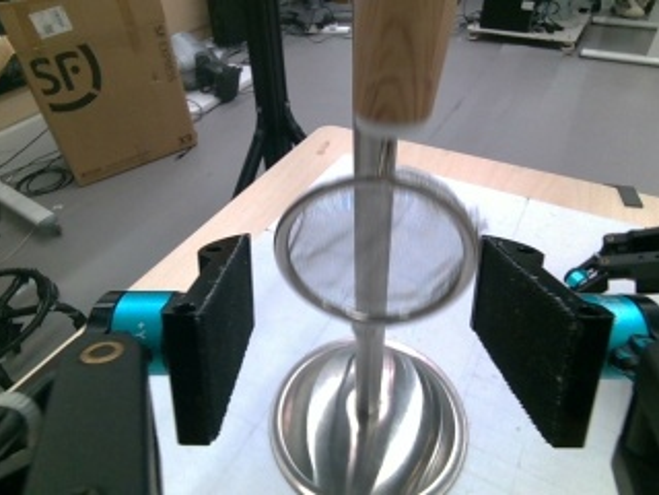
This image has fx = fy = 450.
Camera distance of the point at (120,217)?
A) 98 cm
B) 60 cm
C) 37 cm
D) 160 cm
D) 160 cm
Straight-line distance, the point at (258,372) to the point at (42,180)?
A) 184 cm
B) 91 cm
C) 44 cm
A) 184 cm
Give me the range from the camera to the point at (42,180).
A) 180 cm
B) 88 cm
A) 180 cm
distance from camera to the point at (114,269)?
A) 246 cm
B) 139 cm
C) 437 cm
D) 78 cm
B) 139 cm
